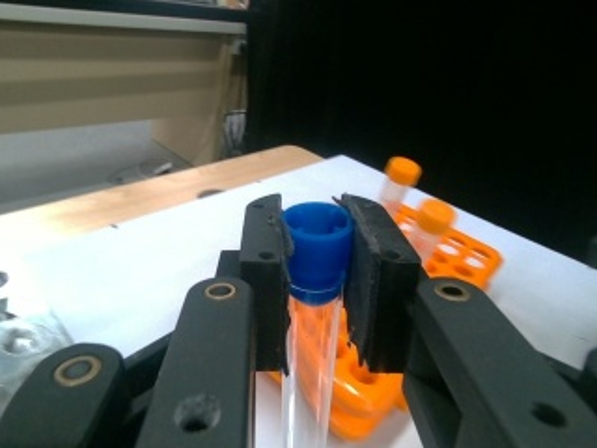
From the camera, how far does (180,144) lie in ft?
6.771

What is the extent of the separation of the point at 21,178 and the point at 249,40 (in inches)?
45.81

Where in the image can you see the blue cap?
(319, 239)

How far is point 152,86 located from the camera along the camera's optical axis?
161.0 centimetres

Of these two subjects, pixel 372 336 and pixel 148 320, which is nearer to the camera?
pixel 372 336

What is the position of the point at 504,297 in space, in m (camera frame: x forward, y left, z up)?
(0.409, -0.200, -0.072)

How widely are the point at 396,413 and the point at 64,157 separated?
6.881 feet

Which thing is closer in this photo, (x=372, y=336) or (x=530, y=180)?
(x=372, y=336)

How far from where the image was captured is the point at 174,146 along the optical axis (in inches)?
82.75

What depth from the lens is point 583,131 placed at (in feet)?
3.132

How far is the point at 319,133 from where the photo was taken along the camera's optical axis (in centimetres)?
148.0

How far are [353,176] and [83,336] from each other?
1.390ft

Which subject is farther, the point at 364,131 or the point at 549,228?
the point at 364,131

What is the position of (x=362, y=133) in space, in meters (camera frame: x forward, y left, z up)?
(1.359, -0.210, 0.300)

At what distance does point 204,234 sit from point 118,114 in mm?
1404

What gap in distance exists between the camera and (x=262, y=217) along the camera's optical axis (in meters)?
0.096

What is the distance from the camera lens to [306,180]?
1.808ft

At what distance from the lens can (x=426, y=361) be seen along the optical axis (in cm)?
7.4
